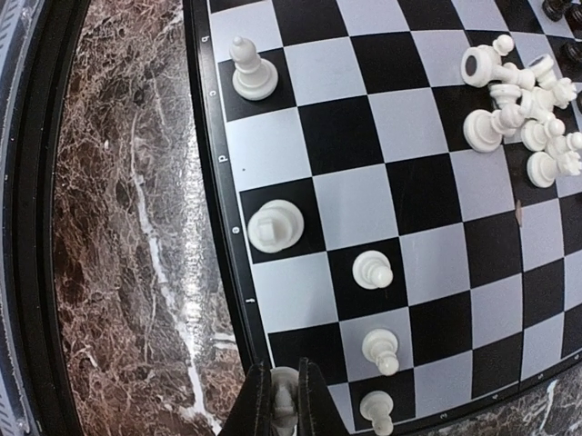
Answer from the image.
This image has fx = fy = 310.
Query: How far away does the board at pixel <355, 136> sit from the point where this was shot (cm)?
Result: roughly 12.7 cm
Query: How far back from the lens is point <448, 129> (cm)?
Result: roughly 12.3 cm
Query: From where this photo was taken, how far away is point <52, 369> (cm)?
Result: roughly 16.0 cm
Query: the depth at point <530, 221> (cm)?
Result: roughly 12.0 cm
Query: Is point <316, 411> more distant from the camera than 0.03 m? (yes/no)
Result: yes
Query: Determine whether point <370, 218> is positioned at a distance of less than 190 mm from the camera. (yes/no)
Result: yes
